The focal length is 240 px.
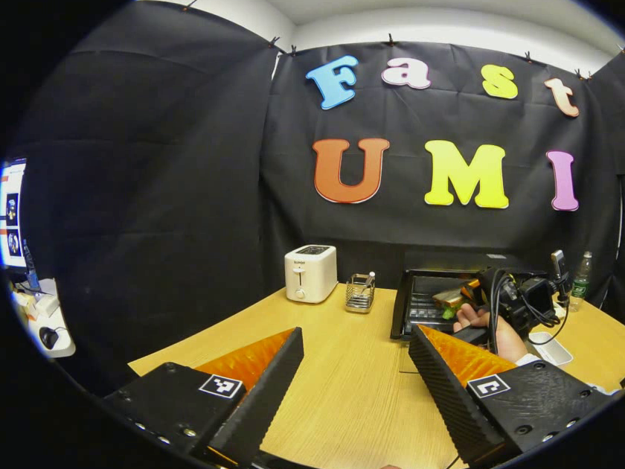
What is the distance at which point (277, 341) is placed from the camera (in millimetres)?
127

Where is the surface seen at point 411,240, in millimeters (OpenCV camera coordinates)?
(358, 28, 809)

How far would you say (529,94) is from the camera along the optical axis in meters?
0.54

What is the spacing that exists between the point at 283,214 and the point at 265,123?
48.8 cm

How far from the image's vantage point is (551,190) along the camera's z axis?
561mm

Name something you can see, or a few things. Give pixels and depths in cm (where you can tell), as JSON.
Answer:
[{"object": "white toaster", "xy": [311, 274], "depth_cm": 65.1}, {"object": "sandwich", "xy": [446, 298]}, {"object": "wooden table", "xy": [348, 402], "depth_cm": 27.0}, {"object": "plastic bottle", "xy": [580, 278]}, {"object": "black electric oven", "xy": [414, 301]}, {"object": "small wire holder", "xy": [360, 292]}]

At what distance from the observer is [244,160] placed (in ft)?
2.99

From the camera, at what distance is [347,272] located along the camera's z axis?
908mm

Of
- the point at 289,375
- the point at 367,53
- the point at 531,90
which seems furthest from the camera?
the point at 367,53

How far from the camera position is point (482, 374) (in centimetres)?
6.6

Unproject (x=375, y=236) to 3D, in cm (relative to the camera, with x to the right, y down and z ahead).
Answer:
(23.2, 0.8, 86.1)

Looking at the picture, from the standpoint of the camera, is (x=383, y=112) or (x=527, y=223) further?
(x=383, y=112)

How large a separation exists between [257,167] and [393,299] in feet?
2.58

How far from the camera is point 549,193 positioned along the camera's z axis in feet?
1.86

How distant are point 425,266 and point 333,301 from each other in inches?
13.27

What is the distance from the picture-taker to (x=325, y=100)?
3.085 feet

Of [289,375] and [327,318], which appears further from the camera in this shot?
[327,318]

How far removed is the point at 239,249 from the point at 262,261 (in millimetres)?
140
